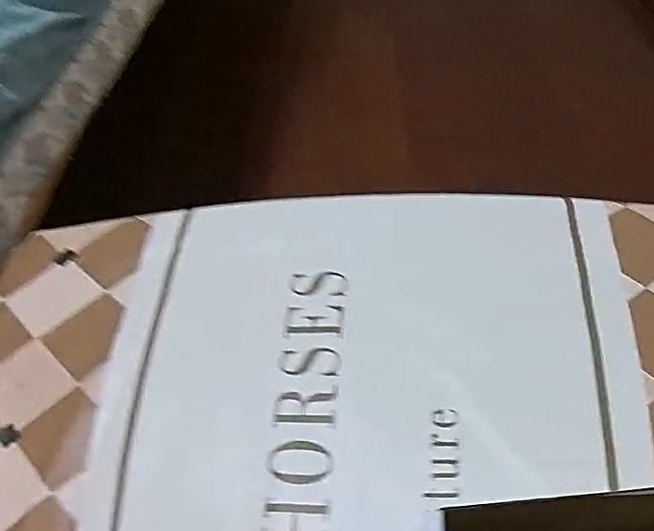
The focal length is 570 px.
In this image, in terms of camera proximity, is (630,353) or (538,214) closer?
(630,353)

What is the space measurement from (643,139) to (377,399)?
1.027m

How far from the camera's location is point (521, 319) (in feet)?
0.883

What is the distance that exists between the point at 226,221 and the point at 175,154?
0.855 m

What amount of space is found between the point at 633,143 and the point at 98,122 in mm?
1169

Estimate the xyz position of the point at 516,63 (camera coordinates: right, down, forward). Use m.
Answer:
(0.405, -0.480, 1.203)

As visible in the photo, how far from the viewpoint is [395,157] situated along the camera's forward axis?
103.0cm

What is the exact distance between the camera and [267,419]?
0.256 metres

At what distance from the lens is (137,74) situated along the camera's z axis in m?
1.379

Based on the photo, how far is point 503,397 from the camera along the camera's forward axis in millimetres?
245

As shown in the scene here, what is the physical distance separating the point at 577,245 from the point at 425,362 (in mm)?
113

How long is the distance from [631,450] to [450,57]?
46.17 inches

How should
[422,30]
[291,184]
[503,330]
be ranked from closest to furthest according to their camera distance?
[503,330]
[291,184]
[422,30]

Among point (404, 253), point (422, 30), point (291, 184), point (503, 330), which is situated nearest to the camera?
point (503, 330)

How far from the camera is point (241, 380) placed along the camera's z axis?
0.888 feet

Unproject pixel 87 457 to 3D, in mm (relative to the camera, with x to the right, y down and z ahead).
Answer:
(-123, 88, 257)

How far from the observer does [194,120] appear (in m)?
1.194

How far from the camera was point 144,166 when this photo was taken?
1122 millimetres

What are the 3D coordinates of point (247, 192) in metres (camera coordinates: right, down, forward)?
(-0.144, -0.134, 1.023)

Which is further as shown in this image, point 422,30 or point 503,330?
point 422,30

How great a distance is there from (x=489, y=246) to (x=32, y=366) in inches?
10.48

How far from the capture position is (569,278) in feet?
0.923

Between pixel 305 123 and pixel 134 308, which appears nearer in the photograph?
pixel 134 308
